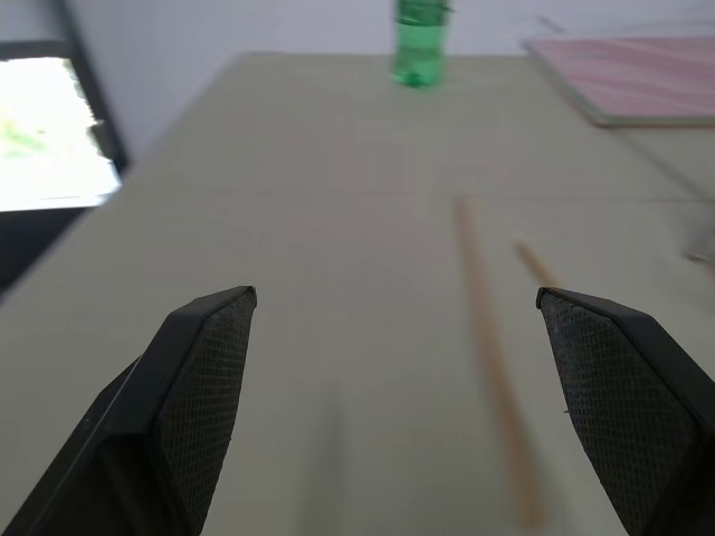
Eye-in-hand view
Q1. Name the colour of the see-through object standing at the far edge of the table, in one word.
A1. Green

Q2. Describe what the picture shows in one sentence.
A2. Two dark gripper fingers reach over a pale tabletop with thin brown sticks, a green object at the far edge and a flat pink item to the right.

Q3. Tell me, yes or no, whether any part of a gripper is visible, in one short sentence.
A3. Yes, two gripper fingers are visible.

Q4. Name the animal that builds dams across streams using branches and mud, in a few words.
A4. The beaver

Q5. Compute the depth of the point at (485,336) in camera coordinates. Answer in metres. Leave out the unit.
A5. 0.214

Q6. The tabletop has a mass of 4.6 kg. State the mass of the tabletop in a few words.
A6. 4.6 kg

Q7. At what distance from the camera does the spot at pixel (649,185) appear? Answer in metres. Leave out the unit.
A7. 0.333

